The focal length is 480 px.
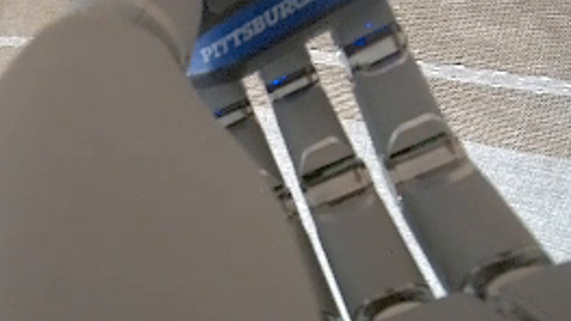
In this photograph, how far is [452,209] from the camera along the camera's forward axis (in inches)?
4.12

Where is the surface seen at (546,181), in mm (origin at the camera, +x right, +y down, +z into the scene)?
(211, 20, 480)

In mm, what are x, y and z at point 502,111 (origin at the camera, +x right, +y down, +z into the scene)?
(172, -34, 469)

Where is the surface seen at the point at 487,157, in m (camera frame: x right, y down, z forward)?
(0.168, 0.001, 0.484)

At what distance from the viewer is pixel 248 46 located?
122 mm

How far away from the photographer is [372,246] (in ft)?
0.362

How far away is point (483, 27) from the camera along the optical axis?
452mm

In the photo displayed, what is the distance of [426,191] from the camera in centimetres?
10.9

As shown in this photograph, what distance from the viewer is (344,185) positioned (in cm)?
12.0

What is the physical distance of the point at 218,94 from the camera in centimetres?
13.0

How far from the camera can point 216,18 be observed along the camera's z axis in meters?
0.113

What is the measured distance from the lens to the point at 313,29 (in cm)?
12.3
